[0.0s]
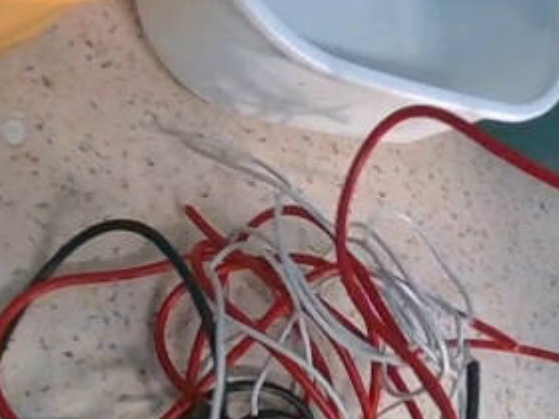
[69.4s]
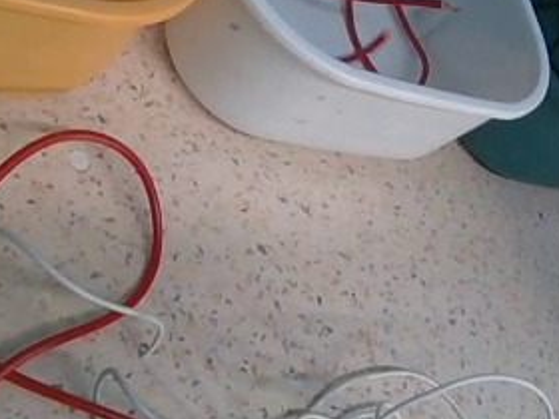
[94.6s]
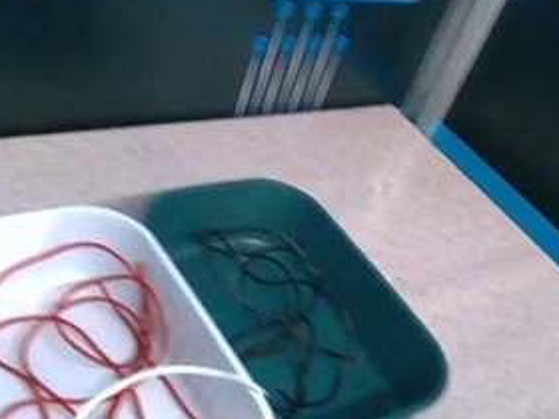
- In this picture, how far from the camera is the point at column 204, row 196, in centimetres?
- Approx. 63.1 cm.
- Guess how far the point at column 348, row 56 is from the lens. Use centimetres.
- Approx. 89.5 cm.
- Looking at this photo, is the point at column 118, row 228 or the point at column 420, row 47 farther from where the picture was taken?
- The point at column 420, row 47.
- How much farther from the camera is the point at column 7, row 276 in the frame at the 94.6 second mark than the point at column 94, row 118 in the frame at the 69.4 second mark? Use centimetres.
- 28.3 cm.
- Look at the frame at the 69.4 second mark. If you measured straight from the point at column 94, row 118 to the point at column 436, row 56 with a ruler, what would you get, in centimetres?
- Approx. 17.9 cm.
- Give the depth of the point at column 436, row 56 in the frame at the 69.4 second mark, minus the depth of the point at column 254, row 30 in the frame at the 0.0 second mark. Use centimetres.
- 16.5 cm.
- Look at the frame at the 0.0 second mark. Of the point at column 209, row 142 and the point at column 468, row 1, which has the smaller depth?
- The point at column 209, row 142.
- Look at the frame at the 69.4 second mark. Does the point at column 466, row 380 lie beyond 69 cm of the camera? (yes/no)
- No.
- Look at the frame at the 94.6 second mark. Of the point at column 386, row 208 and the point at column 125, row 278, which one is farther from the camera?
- The point at column 386, row 208.
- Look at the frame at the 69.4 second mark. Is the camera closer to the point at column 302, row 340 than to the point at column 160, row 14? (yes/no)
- No.
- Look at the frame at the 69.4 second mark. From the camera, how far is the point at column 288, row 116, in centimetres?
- Approx. 28.1 cm.
